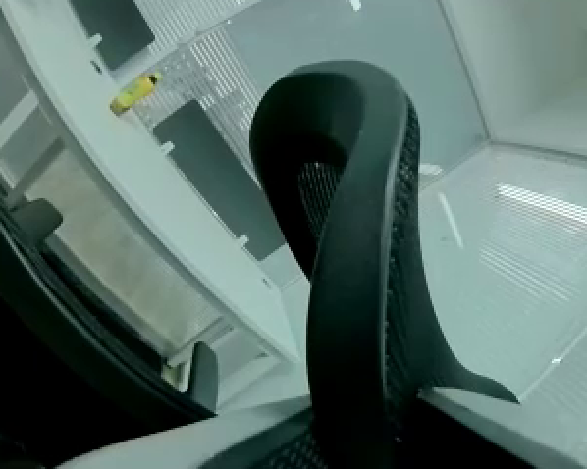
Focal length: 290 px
the surface at [175, 238] camera distance (feet) ... 3.1
which farther the surface at [525, 81] or the surface at [534, 244] ... surface at [525, 81]
the surface at [132, 279] camera depth (feet) ... 5.5
distance camera to the surface at [207, 199] (feet) ... 4.8
range offset the surface at [205, 138] behind the surface at [468, 236] (feet) ... 0.8
